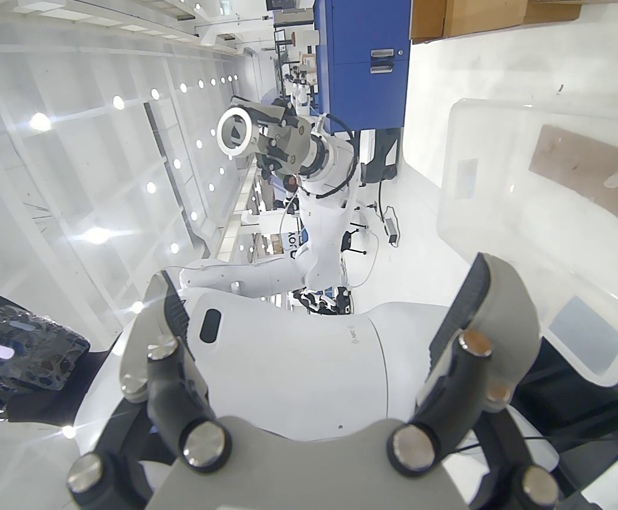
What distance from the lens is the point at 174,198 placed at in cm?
566.3

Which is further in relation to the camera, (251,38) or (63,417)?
(251,38)

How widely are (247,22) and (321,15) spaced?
6.921 m

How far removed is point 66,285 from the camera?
11.097 feet

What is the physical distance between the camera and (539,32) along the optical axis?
1.073ft

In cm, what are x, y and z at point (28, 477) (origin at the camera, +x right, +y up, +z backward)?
(-299.0, -237.8, -260.0)

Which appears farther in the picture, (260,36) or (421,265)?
(260,36)

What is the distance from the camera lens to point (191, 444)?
2.31 inches

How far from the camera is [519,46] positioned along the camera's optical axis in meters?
0.363

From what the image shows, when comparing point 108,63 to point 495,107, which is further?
point 108,63

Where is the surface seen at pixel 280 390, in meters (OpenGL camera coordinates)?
(-0.035, -0.185, -0.385)

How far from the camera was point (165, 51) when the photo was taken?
18.698 ft

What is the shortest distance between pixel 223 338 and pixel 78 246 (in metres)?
4.384

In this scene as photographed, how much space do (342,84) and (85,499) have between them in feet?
5.062

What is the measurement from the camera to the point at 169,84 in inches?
228.15

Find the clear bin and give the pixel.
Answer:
[509,106]

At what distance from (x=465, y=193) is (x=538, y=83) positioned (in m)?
0.159

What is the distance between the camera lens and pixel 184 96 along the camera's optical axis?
20.558ft
